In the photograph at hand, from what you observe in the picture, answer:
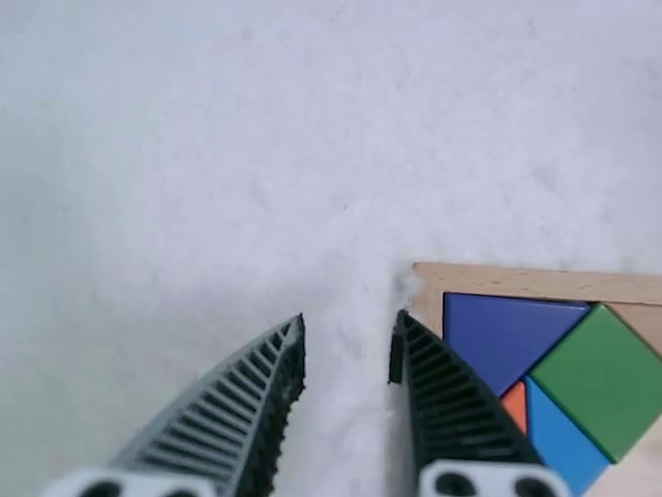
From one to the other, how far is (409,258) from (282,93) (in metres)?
0.074

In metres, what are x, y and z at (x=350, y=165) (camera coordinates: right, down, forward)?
(0.010, -0.027, 0.163)

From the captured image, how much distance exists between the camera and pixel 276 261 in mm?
153

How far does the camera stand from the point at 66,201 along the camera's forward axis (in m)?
0.158

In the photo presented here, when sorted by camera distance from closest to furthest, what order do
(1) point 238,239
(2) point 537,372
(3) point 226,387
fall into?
(3) point 226,387
(2) point 537,372
(1) point 238,239

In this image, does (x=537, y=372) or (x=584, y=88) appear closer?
(x=537, y=372)

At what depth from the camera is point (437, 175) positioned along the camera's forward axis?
6.39 inches

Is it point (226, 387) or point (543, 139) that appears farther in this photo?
point (543, 139)

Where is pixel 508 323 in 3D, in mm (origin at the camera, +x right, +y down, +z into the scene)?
(55, 24, 138)

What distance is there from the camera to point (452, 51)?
176 mm

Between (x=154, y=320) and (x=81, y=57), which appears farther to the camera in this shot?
(x=81, y=57)

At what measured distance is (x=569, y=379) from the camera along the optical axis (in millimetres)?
133

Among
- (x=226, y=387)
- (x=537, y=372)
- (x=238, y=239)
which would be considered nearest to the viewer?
(x=226, y=387)

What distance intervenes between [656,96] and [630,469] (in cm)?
12.9

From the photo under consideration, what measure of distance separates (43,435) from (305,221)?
101 millimetres

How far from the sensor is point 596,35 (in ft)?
0.587

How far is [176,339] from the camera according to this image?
146 mm

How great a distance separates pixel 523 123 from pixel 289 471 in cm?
13.9

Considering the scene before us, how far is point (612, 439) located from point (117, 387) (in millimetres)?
142

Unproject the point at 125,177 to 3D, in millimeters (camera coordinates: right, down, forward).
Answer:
(-66, -22, 160)

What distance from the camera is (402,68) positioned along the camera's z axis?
174 millimetres

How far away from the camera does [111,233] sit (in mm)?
155

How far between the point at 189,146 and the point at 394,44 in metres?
0.085
